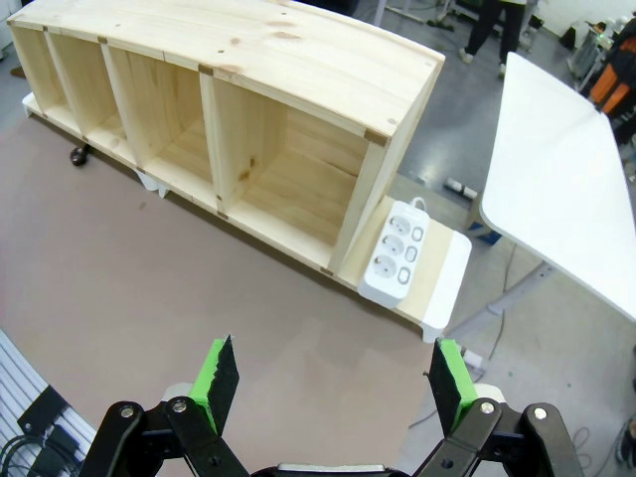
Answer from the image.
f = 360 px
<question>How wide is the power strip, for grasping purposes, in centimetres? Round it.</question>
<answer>Around 7 centimeters across.</answer>
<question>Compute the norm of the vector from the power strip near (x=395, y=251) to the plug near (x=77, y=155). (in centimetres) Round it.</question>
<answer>Around 67 centimeters.</answer>
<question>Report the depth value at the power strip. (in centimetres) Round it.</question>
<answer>It's about 54 centimeters away.</answer>
